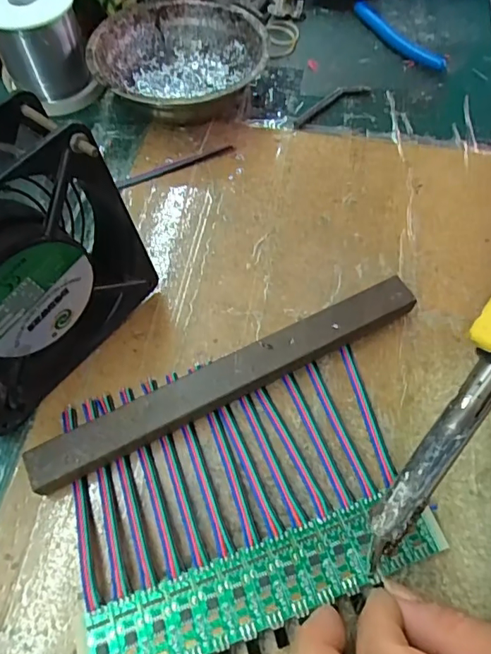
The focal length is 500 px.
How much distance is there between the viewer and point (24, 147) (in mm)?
206

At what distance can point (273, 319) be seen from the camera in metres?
0.289

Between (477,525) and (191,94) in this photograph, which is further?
(191,94)

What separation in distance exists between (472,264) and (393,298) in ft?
0.230

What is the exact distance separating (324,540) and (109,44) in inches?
14.28

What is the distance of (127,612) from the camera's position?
0.713 feet

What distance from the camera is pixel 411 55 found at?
0.398 metres

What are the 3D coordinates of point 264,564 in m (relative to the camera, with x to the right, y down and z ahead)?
(0.008, 0.106, 0.225)

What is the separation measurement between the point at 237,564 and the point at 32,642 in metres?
0.093

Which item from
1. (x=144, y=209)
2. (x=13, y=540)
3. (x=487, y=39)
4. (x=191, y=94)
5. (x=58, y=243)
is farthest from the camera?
(x=487, y=39)

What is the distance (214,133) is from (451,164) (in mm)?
171

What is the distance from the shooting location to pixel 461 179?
34.2 cm

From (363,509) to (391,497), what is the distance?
34mm

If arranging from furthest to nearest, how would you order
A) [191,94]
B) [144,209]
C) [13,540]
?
[191,94]
[144,209]
[13,540]

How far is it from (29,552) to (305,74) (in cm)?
37.9

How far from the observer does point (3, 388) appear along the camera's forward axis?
0.241 m

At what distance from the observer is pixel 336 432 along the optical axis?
0.849 feet

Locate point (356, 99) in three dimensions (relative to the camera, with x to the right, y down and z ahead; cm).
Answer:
(8.6, -17.7, 37.9)

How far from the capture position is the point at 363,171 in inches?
13.50

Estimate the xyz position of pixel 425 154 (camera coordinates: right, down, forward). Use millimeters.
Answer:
(129, -124, 351)

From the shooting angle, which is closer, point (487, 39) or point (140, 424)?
point (140, 424)

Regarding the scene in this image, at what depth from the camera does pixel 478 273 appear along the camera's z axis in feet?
0.995

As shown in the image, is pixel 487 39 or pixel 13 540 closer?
pixel 13 540
